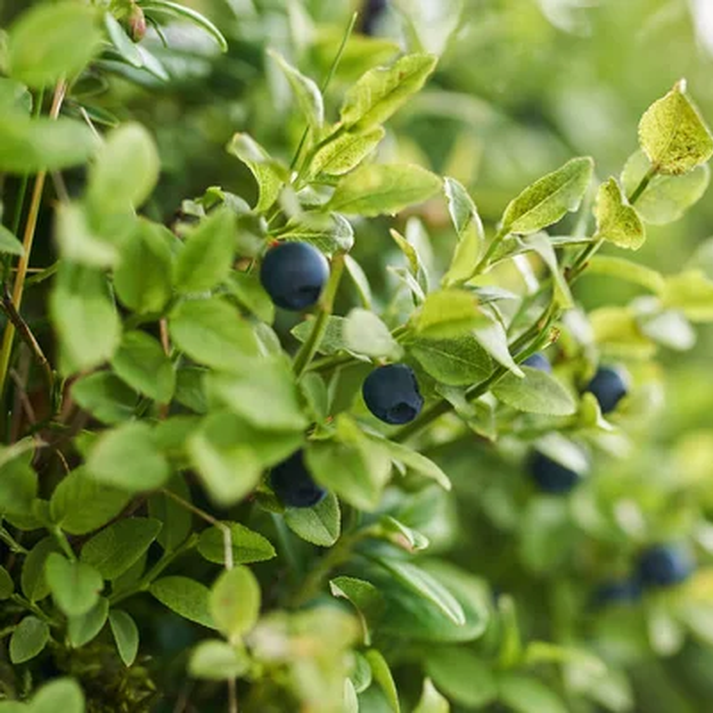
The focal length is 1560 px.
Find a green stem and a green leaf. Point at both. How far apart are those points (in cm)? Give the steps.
Green stem: pixel (323, 314), depth ~ 17.6 cm
Green leaf: pixel (384, 189), depth ~ 18.0 cm
Difference across the image ~ 1.6 cm
Depth difference = 18.0 - 17.6 = 0.4 cm
Distance = sqrt(difference across the image**2 + depth difference**2) = sqrt(1.6**2 + 0.4**2) = 1.6 cm
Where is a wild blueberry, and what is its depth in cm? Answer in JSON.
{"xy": [295, 275], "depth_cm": 18.2}
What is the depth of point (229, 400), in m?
0.161
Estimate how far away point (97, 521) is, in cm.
18.2
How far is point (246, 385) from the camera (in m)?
0.164
